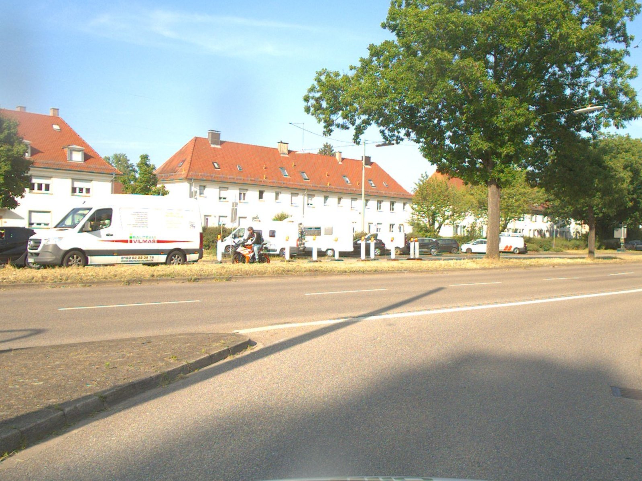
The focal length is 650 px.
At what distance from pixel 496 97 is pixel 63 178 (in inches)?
1612

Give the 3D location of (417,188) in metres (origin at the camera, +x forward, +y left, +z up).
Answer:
(68.64, -10.33, 5.32)

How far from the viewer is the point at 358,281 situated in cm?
2048

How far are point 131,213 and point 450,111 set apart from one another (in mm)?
14264

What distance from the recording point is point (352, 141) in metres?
33.5

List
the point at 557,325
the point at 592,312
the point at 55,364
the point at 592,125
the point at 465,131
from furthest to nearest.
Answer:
the point at 592,125 → the point at 465,131 → the point at 592,312 → the point at 557,325 → the point at 55,364

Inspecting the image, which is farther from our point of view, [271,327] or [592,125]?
[592,125]

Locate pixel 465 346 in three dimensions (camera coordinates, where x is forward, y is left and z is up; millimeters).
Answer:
(9482, -2125, -1495)

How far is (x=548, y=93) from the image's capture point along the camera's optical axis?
101 ft

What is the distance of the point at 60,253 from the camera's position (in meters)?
20.8

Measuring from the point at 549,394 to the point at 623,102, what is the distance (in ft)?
89.9

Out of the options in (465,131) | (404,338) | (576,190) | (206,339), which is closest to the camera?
(206,339)

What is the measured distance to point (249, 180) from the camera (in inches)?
2768

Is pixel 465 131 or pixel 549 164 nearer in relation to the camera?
pixel 465 131

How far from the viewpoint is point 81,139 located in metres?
60.8

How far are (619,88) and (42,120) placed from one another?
164 ft

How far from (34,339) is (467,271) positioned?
20.3 m

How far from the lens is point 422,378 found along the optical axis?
286 inches

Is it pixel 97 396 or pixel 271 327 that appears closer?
pixel 97 396

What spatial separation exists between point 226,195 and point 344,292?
5299 centimetres

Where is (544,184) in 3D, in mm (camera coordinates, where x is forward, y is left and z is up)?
(38757, -13570, 3250)

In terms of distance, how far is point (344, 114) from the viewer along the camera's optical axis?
28.6 m

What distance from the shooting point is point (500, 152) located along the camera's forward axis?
29061 millimetres
